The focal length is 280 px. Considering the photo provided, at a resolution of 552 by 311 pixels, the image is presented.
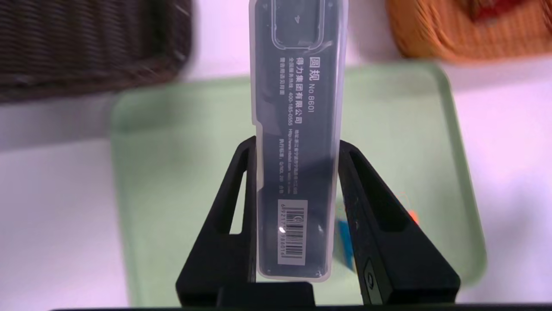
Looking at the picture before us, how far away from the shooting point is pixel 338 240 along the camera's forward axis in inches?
11.90

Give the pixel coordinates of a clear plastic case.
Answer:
(297, 87)

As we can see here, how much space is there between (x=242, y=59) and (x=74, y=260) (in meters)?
0.257

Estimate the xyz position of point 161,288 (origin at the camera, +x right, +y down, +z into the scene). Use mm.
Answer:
(-109, 125, 265)

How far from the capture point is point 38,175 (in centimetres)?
25.6

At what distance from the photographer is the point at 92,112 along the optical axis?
0.270 meters

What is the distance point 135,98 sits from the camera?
273 mm

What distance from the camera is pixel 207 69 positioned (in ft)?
0.974

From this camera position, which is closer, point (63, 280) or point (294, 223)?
point (294, 223)

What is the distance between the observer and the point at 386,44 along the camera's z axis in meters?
0.342

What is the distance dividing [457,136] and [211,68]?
30.5 cm

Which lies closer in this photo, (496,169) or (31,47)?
(31,47)

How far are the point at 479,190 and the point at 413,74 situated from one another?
166 millimetres

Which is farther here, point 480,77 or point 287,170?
point 480,77

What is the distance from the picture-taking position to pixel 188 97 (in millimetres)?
287

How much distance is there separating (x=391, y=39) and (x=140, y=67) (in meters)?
0.295

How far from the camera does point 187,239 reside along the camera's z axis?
274 mm

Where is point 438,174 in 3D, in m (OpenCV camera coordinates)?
(0.197, 0.020, 0.333)
